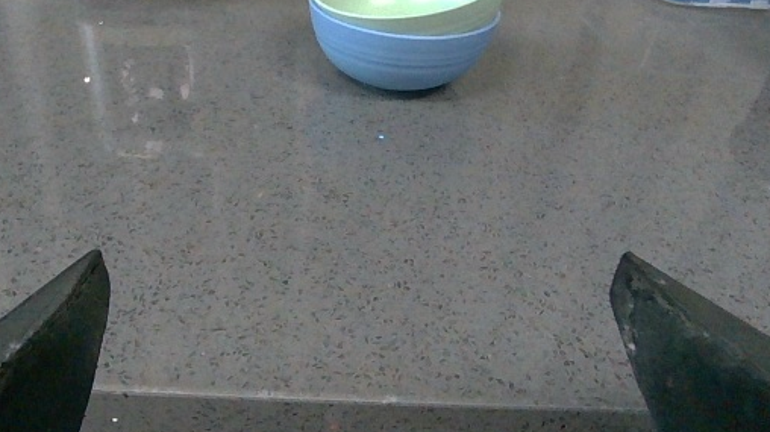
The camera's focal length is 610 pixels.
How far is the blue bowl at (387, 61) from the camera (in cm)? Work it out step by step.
Actual size ≈ 11.1 cm
Edges: (318, 41), (481, 54)
Size in pixels = √((481 − 318)² + (54 − 41)²) = 164 px
Depth = focal length × actual size ÷ size in pixels = 610 × 11.1 ÷ 164 = 41.3 cm
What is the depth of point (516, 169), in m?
0.35
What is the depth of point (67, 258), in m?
0.28
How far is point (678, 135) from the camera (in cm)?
39.7
